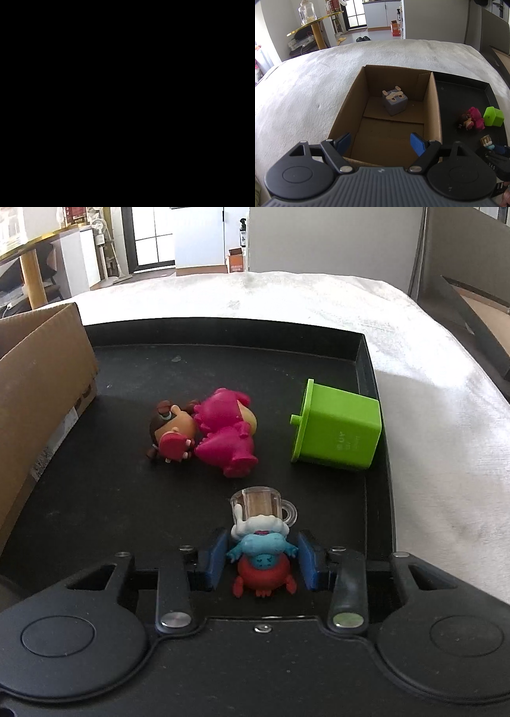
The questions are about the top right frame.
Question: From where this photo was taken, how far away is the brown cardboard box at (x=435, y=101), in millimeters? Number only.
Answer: 184

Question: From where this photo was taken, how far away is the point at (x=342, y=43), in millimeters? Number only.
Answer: 2046

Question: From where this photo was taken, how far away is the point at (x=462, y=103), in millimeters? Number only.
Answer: 281

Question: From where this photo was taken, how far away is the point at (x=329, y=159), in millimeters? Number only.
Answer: 69

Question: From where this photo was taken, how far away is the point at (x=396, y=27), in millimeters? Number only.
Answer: 1794

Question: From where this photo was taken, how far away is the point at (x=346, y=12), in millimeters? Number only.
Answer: 2360

